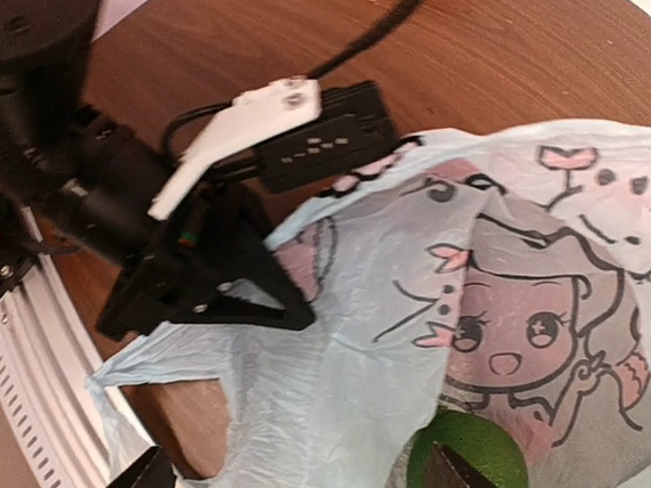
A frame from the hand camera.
### Which way should the camera pan to push the green round fruit at 477,438 further from the centre of the view, right or left?
left

### Gripper shoves the green round fruit at 477,438 sideways, camera view: which way does it go, left or right?
right

